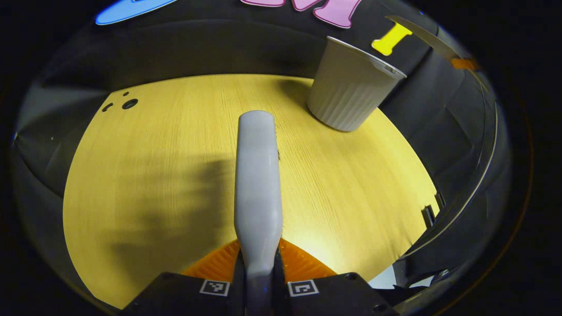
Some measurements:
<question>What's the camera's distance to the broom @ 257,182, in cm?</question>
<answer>About 10 cm from the camera.</answer>
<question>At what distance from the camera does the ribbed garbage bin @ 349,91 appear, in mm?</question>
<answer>Its depth is about 300 mm.</answer>
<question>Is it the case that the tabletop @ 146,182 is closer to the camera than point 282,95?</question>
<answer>Yes</answer>
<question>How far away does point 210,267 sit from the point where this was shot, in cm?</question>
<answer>Roughly 7 cm from the viewpoint.</answer>
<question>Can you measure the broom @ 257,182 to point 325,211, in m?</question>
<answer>I'd say 0.21 m.</answer>
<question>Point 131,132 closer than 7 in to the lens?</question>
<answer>No</answer>
